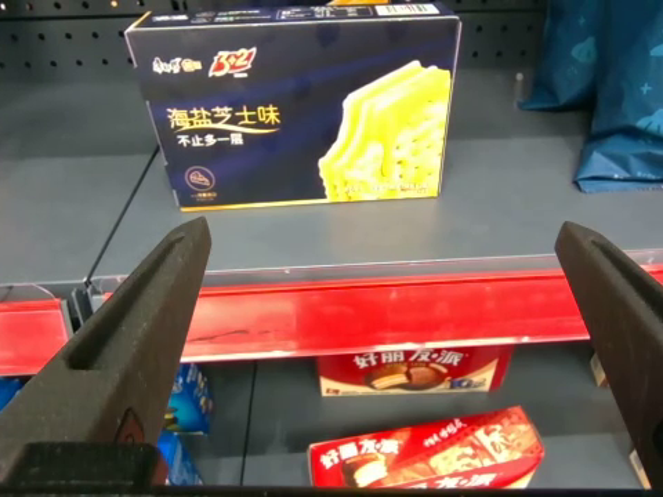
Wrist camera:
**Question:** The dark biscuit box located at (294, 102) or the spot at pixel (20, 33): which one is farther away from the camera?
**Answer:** The spot at pixel (20, 33)

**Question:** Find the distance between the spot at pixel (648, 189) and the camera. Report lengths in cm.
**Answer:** 27.6 centimeters

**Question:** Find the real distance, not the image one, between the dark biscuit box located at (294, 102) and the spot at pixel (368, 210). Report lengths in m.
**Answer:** 0.077 meters

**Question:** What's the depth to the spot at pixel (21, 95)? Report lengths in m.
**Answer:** 0.439 meters

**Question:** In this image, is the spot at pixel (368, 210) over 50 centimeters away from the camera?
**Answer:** No

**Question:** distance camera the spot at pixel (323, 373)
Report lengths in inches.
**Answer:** 24.3 inches

